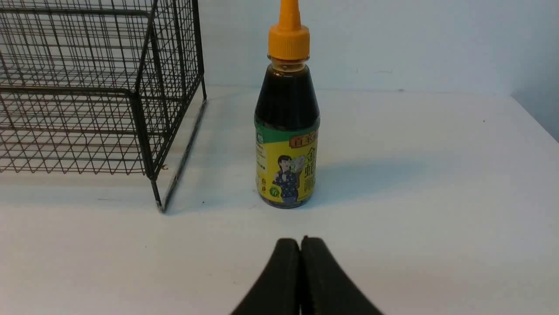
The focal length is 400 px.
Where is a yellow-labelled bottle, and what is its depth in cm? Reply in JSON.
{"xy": [286, 113], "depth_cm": 29.6}
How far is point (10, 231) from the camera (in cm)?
32.2
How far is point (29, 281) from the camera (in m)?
0.282
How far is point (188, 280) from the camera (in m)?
0.287
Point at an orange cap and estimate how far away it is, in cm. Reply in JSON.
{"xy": [288, 35], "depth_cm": 26.9}
